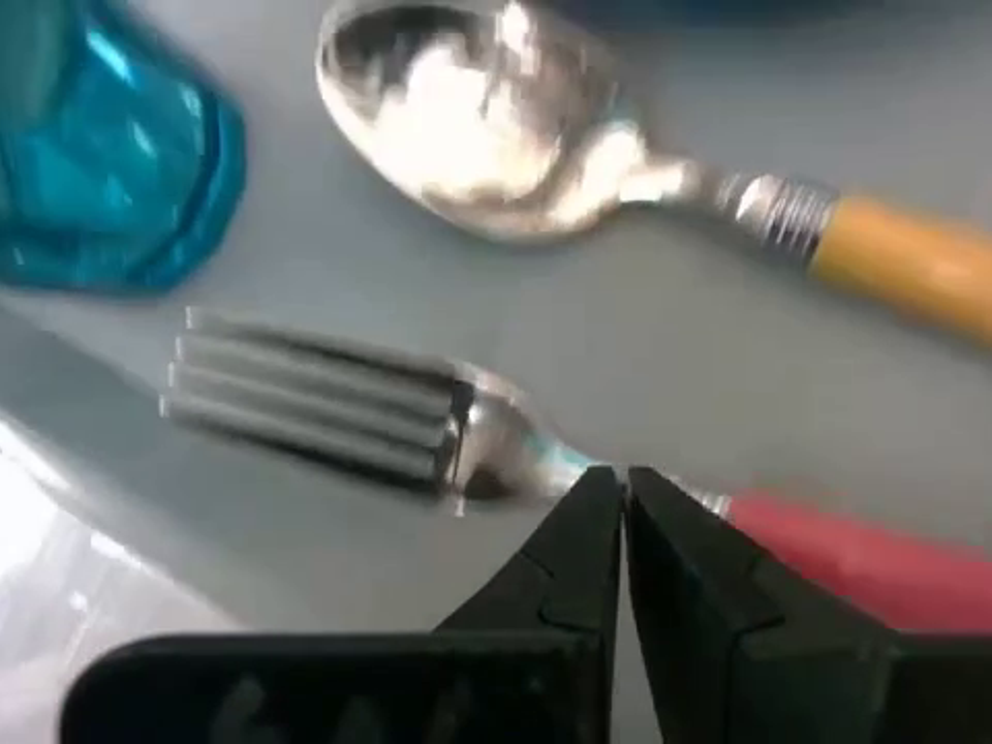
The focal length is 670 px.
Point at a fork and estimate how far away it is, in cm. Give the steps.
Position in the image: (410, 420)
Endpoints: (372, 479), (405, 355)
Size in pixels = √((405 − 372)² + (479 − 355)²) = 128 px
Real size ≈ 2.6 cm
Depth = focal length × real size ÷ size in pixels = 670 × 2.6 ÷ 128 = 13.6 cm
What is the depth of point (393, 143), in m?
0.128
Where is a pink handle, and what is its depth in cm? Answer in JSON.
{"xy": [933, 590], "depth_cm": 10.7}
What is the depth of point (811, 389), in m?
0.121
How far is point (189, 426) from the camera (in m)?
0.143
